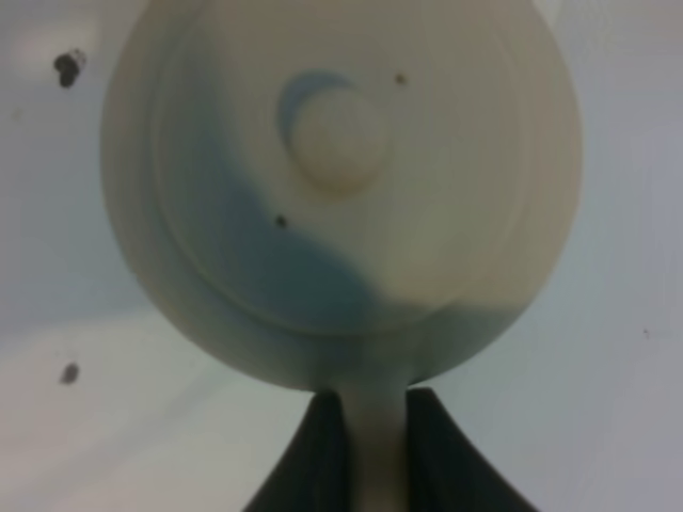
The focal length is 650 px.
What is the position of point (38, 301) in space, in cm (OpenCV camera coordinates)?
(-8.6, 1.3, 18.5)

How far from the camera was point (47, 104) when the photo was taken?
165mm

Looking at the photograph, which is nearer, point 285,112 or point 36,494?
point 285,112

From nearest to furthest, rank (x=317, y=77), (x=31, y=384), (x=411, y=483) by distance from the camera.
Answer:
(x=411, y=483), (x=317, y=77), (x=31, y=384)

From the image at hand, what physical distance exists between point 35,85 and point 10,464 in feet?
0.38

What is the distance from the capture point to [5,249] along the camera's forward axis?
177 mm

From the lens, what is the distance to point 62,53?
16.0cm

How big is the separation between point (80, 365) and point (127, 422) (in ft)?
0.10

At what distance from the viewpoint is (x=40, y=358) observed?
0.19 m

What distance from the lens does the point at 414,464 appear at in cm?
10.0

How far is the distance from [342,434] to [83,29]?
11.8cm

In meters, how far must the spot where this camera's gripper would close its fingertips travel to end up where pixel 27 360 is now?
0.12

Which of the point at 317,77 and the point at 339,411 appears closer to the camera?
the point at 339,411

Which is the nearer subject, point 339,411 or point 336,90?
point 339,411

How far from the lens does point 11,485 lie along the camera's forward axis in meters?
0.20

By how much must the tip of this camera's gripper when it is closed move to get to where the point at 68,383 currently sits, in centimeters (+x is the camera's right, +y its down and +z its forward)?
(-8.6, 0.9, 8.0)

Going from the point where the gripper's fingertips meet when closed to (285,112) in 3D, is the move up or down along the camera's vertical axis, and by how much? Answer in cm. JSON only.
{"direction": "up", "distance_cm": 6.5}

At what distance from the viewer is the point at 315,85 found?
6.13 inches

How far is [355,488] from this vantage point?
10.8 centimetres

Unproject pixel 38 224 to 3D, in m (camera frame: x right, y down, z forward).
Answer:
(-0.082, -0.009, 0.177)

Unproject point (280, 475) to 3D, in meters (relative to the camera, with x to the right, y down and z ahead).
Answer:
(-0.009, 0.029, 0.088)

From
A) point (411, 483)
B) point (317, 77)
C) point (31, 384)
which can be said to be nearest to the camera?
point (411, 483)

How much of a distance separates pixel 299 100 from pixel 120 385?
11.2 cm

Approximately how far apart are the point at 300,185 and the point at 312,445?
0.08 meters

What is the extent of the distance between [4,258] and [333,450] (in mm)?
126

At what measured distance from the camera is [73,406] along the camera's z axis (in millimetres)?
204
